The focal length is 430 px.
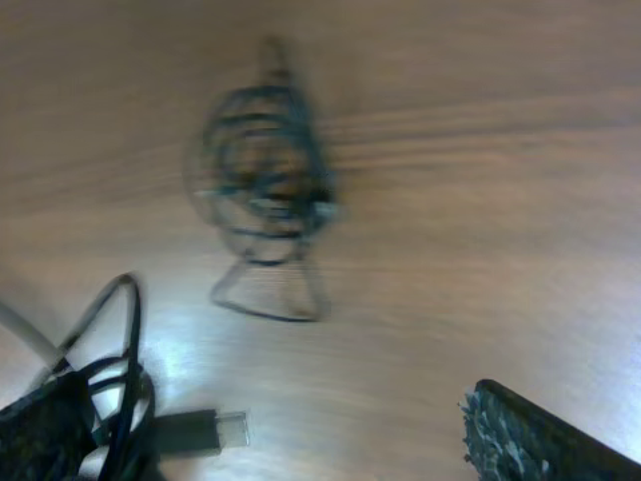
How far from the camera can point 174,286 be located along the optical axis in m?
0.379

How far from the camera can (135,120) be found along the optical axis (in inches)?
14.34

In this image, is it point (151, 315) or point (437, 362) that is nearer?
point (437, 362)

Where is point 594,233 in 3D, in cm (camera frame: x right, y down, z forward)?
(15.6, -0.4, 25.9)

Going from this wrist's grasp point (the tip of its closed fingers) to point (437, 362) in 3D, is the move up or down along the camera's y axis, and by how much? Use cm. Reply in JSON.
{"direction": "down", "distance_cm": 4.9}

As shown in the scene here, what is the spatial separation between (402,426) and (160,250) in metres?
0.245

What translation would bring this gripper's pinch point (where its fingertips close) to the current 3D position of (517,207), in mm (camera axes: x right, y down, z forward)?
(126, -55, 177)

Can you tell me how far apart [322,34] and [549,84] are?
0.144 m

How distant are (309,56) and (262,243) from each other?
0.141m

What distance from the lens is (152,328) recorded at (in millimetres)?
396

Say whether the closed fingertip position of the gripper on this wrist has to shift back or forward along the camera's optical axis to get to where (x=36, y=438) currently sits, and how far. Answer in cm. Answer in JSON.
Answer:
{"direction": "back", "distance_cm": 2.5}

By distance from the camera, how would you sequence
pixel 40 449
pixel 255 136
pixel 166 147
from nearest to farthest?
pixel 40 449
pixel 255 136
pixel 166 147

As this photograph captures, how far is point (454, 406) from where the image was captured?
305 millimetres

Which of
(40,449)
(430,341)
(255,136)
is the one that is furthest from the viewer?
(255,136)

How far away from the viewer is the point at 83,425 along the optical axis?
0.285 feet

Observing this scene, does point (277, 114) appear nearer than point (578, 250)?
No

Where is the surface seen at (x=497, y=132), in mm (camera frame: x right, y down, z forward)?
(105, -64, 268)

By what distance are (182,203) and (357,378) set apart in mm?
200

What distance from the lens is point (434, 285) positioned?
297 mm

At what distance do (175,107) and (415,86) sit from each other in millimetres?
192

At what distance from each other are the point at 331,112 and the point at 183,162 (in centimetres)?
13.4

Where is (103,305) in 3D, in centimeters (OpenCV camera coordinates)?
(-21.7, 6.5, 41.7)

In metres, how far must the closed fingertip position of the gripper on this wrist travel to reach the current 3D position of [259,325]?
0.264

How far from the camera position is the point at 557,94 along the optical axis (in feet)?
0.834

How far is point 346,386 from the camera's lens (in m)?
0.333

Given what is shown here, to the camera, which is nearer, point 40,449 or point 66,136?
point 40,449

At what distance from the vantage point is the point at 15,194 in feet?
1.439
